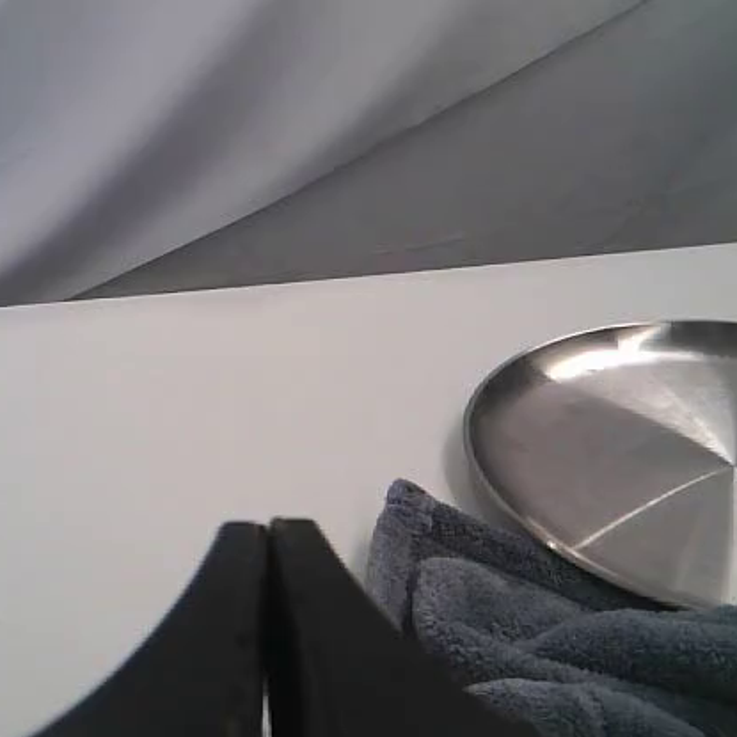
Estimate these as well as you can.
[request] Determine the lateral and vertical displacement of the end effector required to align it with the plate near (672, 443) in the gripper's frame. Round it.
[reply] Right by 21 cm, down by 11 cm.
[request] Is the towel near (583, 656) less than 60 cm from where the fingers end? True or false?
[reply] True.
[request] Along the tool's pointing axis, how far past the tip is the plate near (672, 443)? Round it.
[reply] 31 cm.
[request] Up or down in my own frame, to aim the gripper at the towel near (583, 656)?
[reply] Down.
